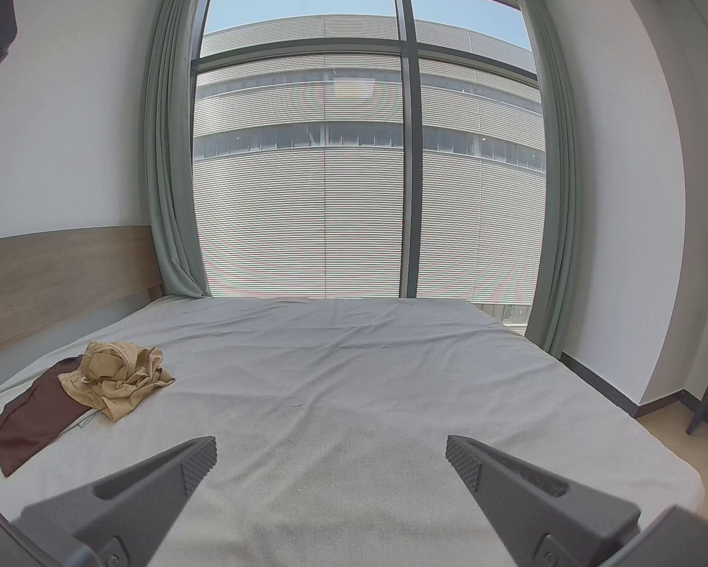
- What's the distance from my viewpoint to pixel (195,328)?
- Somewhere near 892mm.
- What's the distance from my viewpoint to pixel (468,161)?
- Somewhere near 1421mm.
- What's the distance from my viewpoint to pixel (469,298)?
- Somewhere near 1564mm.
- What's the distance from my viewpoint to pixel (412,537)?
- Somewhere near 219mm.
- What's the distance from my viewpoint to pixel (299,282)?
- Somewhere near 1566mm.
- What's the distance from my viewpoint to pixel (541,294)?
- Somewhere near 1453mm.
